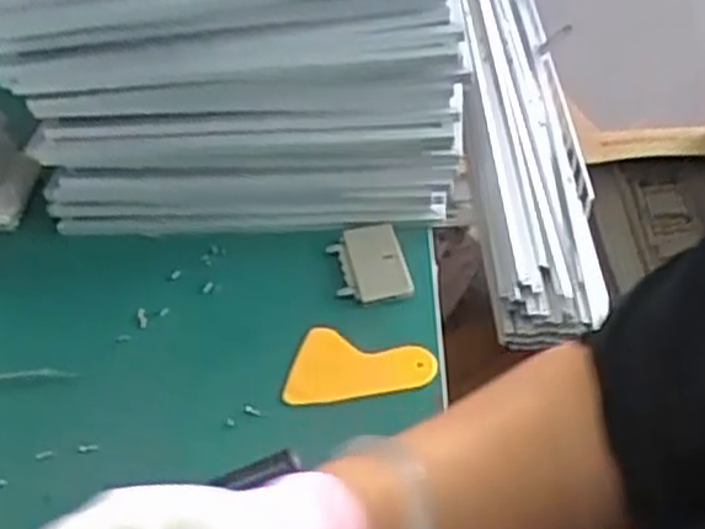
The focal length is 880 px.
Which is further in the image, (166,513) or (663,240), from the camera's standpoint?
(663,240)

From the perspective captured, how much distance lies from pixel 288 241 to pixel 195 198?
8.8cm

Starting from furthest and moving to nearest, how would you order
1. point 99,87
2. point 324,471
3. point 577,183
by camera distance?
point 577,183 > point 99,87 > point 324,471

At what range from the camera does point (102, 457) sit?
601 mm

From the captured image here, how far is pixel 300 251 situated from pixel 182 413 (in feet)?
0.598

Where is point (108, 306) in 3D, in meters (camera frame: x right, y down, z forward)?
(-0.194, 0.034, 0.705)

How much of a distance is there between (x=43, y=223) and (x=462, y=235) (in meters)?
0.677

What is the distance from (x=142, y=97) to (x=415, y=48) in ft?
0.713

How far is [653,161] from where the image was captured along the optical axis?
132.7 cm

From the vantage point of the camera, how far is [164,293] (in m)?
0.714

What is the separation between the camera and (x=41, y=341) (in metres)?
0.689

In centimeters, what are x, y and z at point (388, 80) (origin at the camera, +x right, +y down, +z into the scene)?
(2.7, -13.9, 66.7)

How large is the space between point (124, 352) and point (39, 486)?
0.123 m

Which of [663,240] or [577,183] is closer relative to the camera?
[577,183]

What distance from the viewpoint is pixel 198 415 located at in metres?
0.619

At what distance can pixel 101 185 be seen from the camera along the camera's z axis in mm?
756

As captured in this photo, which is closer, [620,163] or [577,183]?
[577,183]

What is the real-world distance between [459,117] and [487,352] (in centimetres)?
62.1

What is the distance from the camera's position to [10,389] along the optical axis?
651 mm

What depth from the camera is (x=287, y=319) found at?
686 mm

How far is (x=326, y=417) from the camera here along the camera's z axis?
61.9 cm

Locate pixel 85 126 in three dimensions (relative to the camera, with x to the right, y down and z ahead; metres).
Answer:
(-0.218, -0.113, 0.722)

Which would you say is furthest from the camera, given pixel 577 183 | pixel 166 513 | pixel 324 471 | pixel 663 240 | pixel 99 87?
pixel 663 240
